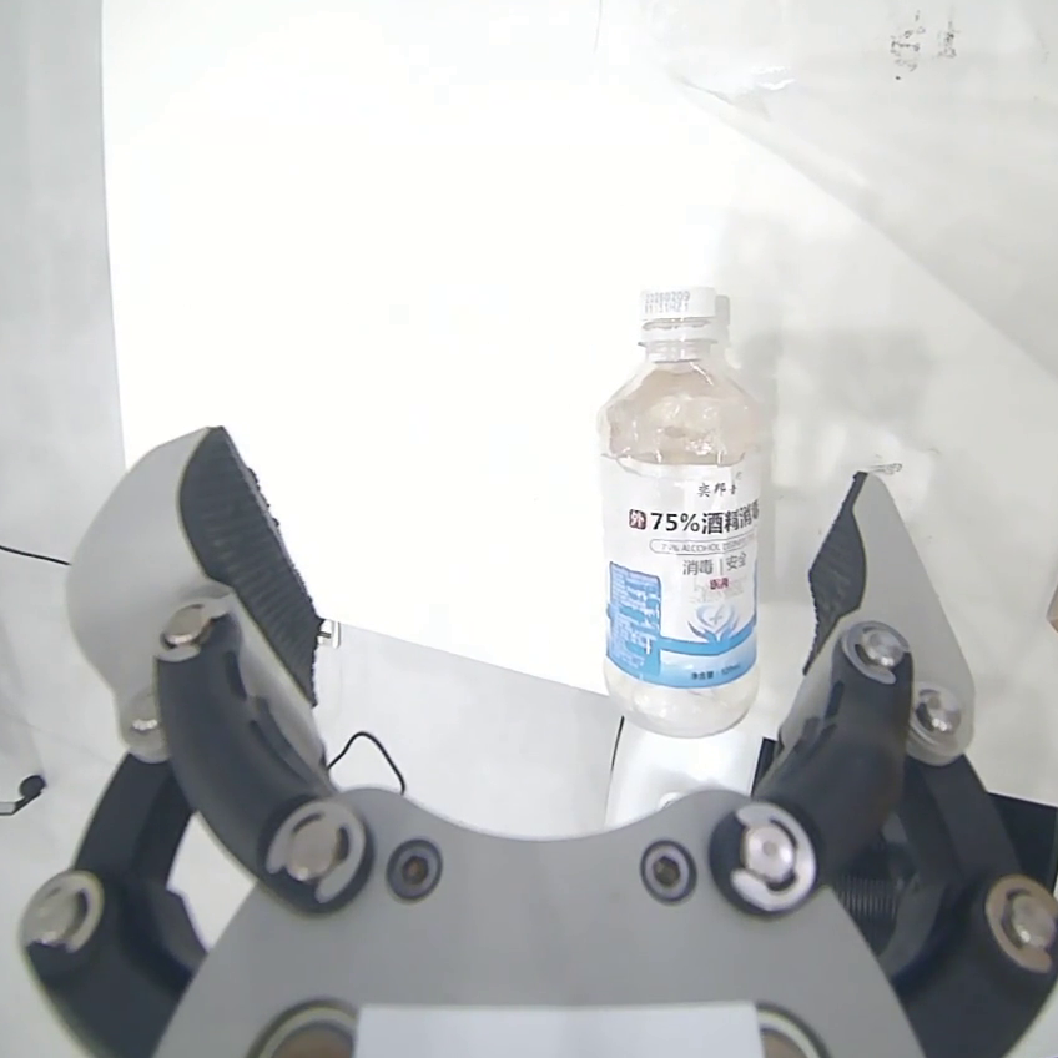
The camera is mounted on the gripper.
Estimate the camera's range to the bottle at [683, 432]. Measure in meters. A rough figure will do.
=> Roughly 0.22 m from the viewpoint.
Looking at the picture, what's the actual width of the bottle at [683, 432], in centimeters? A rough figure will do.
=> Something like 6 cm.
